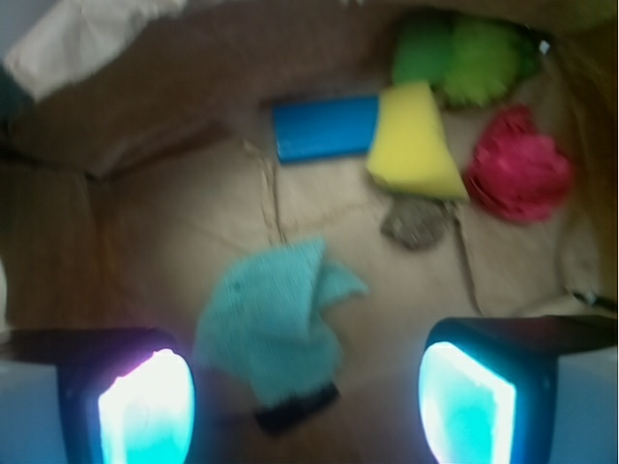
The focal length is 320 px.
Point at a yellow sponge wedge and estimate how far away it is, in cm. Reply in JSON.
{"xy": [409, 161], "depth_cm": 15.0}
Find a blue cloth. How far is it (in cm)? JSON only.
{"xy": [263, 333], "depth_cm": 15.5}
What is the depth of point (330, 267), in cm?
17.7
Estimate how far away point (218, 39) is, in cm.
13.0
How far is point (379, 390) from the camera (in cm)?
18.9
